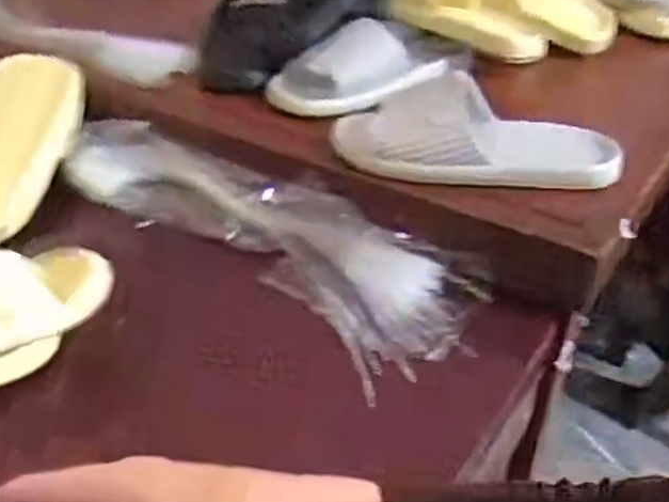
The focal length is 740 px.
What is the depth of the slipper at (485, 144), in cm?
67.8
